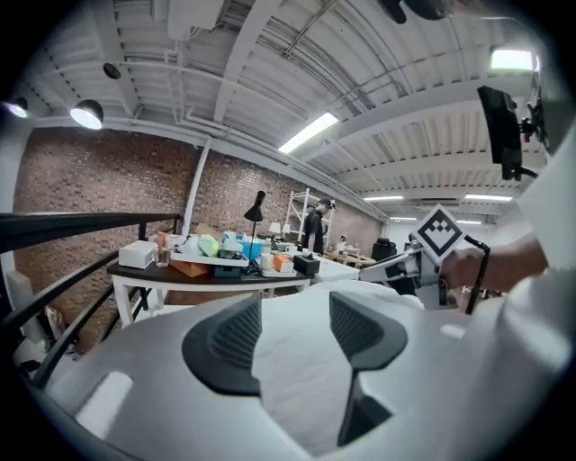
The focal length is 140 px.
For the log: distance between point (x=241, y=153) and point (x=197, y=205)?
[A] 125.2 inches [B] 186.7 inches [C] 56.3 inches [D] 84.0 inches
[C]
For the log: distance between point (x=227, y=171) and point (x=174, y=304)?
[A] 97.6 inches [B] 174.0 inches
[A]
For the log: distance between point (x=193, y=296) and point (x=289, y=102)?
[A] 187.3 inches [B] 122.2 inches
[B]
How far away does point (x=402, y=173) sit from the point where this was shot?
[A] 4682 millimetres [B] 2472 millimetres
[B]
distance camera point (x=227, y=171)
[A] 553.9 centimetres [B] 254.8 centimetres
[B]
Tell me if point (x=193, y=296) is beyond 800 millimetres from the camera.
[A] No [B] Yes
[B]
